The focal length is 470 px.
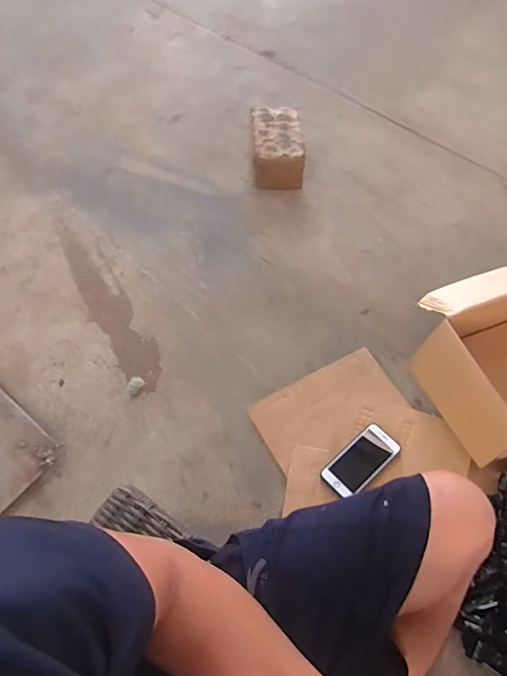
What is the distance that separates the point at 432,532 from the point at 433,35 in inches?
69.92

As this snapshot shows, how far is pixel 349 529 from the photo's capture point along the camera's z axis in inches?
19.24

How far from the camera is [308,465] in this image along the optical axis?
34.55 inches

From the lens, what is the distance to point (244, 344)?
1.033 m

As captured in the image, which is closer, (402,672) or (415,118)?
(402,672)

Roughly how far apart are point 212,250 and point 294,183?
0.942 ft

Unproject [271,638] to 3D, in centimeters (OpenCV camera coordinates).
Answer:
(1.6, 25.4, 36.9)

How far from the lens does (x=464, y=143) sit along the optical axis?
1451 mm

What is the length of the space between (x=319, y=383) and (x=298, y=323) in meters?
0.161

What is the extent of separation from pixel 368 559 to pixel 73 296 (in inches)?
35.70

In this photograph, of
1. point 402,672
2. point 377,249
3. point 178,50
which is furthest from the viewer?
point 178,50

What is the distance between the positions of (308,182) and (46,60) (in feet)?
3.248

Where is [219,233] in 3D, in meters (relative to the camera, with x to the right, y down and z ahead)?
(-0.084, -0.256, 1.218)

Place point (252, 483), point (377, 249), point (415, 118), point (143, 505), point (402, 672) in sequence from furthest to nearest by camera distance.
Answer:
1. point (415, 118)
2. point (377, 249)
3. point (252, 483)
4. point (143, 505)
5. point (402, 672)

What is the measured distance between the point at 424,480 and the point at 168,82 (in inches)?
59.85

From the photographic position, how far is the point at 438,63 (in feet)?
5.345

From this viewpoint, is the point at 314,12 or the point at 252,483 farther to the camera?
the point at 314,12

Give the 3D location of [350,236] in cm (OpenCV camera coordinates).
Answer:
(25.0, -25.1, 121.6)

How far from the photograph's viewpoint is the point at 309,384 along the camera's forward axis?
969 mm

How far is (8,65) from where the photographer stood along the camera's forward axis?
5.345ft

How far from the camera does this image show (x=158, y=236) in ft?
4.005

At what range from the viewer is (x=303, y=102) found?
1.507 meters

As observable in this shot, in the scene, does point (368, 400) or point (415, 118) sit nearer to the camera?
point (368, 400)
